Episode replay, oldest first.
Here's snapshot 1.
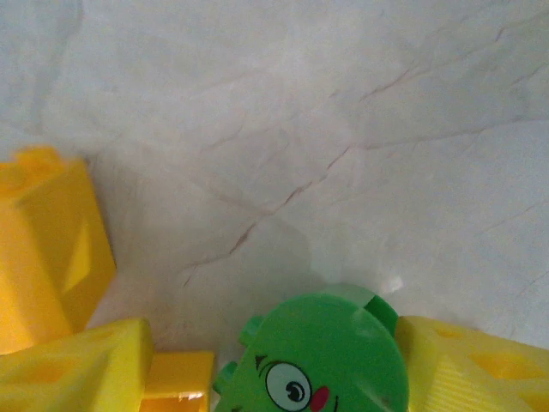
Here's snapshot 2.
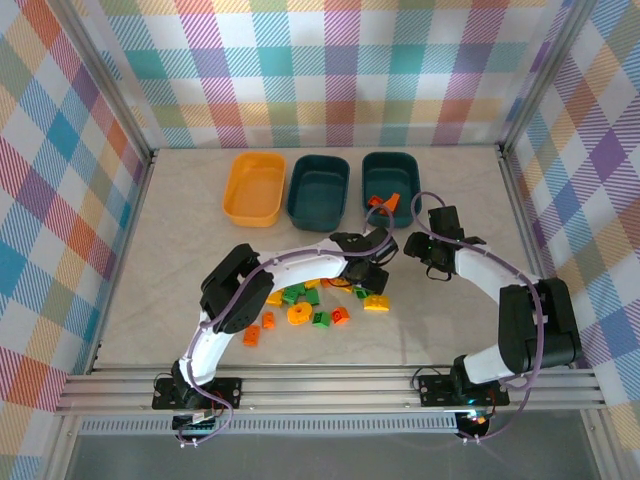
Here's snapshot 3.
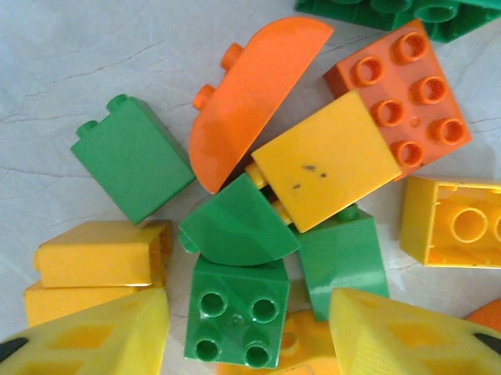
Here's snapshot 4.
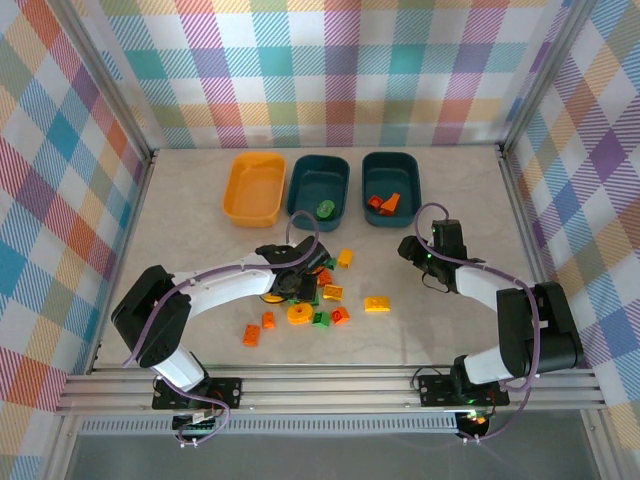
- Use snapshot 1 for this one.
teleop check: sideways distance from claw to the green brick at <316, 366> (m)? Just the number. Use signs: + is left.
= -0.011
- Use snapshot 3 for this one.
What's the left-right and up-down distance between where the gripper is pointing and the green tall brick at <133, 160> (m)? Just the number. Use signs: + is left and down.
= +0.042, -0.032
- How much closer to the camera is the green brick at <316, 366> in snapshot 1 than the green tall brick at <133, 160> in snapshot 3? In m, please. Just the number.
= 0.033
